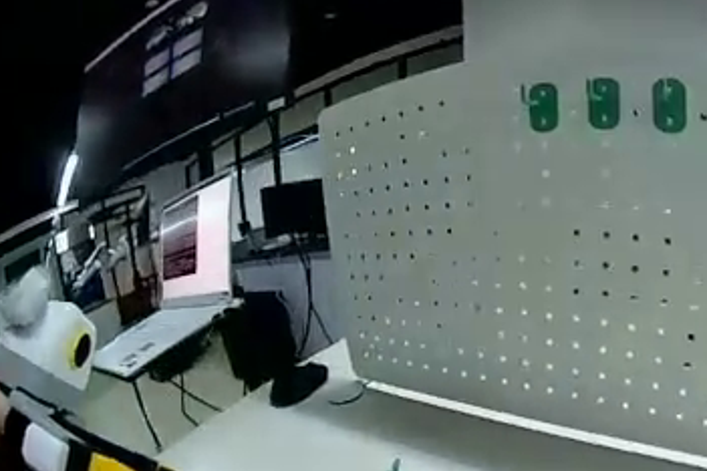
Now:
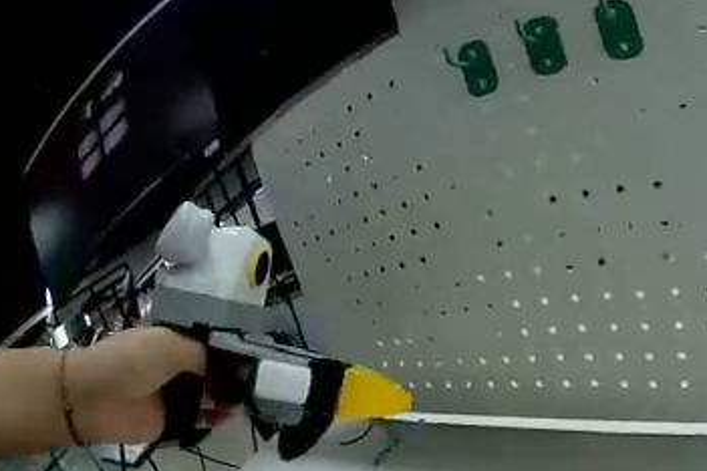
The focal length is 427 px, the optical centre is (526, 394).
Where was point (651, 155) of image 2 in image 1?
[672, 216]
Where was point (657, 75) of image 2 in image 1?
[693, 152]
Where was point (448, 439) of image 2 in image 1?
[433, 420]
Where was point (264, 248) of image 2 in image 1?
moved
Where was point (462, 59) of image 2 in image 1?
[532, 97]
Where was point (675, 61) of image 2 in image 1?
out of view
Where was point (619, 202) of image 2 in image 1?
[632, 247]
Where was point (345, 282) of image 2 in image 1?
[373, 259]
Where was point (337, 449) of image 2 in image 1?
[326, 408]
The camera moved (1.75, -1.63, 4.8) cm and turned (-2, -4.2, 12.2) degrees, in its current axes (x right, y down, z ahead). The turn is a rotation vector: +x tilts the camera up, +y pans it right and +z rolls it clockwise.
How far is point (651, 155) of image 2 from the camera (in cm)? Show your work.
Match in image 1: (672, 216)
Lens distortion: too large to triangulate
Depth: about 23.4 cm
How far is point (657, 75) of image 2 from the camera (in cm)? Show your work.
Match in image 1: (693, 152)
Lens distortion: too large to triangulate
Depth: about 20.0 cm
